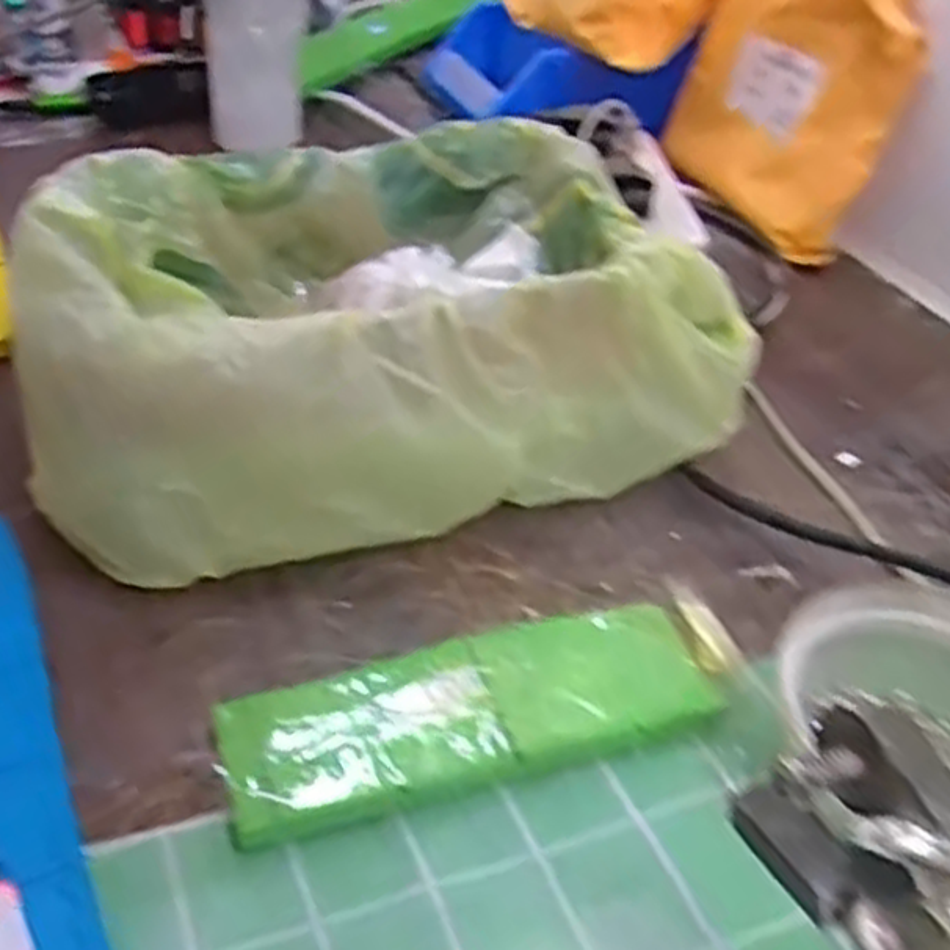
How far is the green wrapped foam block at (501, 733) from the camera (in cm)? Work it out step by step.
Edge pixels: (226, 778), (710, 646)
Actual span ≈ 18.1 cm
Span in the image = √((710 - 226)² + (778 - 646)²) = 502 px
Focal length ≈ 1080 px
Depth = focal length × actual span / span in the image = 1080 × 18.1 / 502 = 38.9 cm
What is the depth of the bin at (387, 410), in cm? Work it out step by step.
Edge pixels: (18, 383), (737, 297)
Actual span ≈ 32.2 cm
Span in the image = √((737 - 18)² + (383 - 297)²) = 724 px
Depth = focal length × actual span / span in the image = 1080 × 32.2 / 724 = 48.0 cm
